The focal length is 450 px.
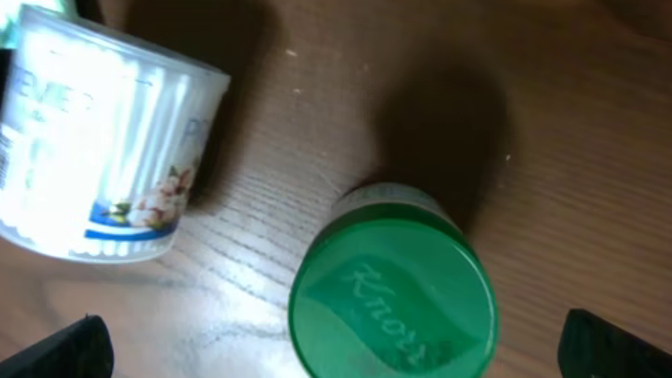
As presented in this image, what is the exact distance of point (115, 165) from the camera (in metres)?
0.157

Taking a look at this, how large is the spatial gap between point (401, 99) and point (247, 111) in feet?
0.246

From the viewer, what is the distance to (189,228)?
9.02 inches

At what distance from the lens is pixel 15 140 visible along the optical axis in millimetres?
152

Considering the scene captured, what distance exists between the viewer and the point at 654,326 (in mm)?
212

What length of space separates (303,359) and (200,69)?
108mm

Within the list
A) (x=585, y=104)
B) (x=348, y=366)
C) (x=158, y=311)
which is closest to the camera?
(x=348, y=366)

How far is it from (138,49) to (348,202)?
0.097 meters

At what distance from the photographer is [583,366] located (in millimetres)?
87

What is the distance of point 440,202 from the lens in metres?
0.214

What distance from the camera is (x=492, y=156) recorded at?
8.22 inches

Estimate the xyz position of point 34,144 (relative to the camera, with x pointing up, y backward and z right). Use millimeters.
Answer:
(15, -150, -104)

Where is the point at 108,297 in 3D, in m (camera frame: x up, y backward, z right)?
(-0.060, -0.240, -0.125)

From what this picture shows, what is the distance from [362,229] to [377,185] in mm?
73

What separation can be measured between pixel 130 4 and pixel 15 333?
0.643ft

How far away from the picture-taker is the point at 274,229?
0.224m

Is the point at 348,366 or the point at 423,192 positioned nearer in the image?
the point at 348,366

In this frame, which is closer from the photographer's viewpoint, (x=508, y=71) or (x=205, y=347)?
(x=508, y=71)

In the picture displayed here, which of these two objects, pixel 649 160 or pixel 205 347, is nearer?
pixel 649 160

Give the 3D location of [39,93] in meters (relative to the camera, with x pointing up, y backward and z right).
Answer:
(0.032, -0.147, -0.101)

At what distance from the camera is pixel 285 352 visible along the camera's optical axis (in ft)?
0.765

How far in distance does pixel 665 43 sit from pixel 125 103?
0.733 ft

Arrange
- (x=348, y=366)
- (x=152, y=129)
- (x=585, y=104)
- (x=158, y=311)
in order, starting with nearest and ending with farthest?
(x=348, y=366) < (x=152, y=129) < (x=585, y=104) < (x=158, y=311)
